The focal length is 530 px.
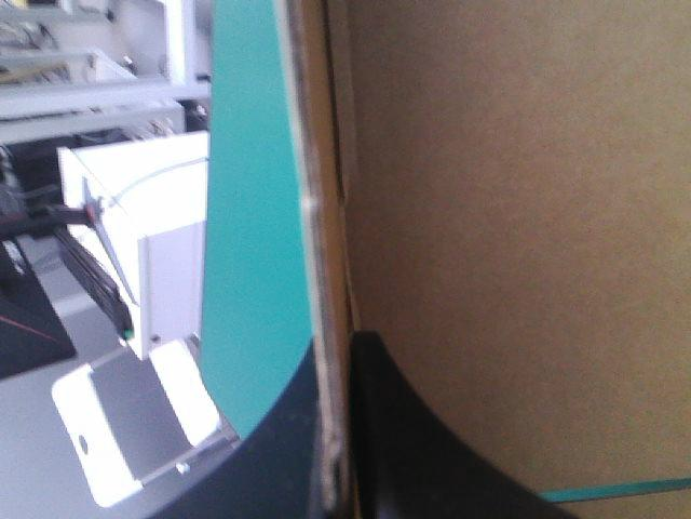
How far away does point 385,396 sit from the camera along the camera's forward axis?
0.088 meters

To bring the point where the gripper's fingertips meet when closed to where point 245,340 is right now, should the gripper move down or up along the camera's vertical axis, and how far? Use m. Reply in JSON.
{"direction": "down", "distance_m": 0.071}

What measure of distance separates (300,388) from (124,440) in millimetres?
1796

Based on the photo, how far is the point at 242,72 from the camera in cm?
38.8

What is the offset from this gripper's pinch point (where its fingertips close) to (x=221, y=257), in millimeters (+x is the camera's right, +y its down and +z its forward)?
(-113, -8, 381)

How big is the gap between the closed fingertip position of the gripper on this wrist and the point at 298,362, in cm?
33.6

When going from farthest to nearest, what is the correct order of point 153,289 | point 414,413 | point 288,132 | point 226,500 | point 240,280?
point 153,289, point 240,280, point 288,132, point 414,413, point 226,500

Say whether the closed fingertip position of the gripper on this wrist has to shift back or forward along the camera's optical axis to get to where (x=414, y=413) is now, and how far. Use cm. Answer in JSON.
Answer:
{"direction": "back", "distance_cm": 3.7}

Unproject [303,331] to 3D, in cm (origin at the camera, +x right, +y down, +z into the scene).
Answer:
(-3.0, 7.9, 42.6)

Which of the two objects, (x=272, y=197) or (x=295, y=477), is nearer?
(x=295, y=477)

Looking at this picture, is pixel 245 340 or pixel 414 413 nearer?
pixel 414 413

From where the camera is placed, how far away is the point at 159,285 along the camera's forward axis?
49.58 inches

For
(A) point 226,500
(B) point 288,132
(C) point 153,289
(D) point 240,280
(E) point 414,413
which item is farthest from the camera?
(C) point 153,289

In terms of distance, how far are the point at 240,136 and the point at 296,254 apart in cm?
10.2

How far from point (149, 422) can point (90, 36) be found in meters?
1.711

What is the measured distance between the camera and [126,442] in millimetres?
1647

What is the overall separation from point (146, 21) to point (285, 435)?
2.203 m

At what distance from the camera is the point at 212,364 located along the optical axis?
0.592m

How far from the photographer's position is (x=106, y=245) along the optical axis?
52.91 inches

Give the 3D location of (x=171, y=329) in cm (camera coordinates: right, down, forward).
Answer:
(-43.1, 24.5, 136.0)

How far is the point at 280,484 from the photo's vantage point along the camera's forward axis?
2.55 inches

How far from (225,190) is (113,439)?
4.947 feet

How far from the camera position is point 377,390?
9.0 cm

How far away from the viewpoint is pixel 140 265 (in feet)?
3.955

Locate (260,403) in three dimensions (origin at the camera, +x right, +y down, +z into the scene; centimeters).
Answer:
(-7.8, 16.6, 52.1)

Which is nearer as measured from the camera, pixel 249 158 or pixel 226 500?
pixel 226 500

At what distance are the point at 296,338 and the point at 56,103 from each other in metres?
1.420
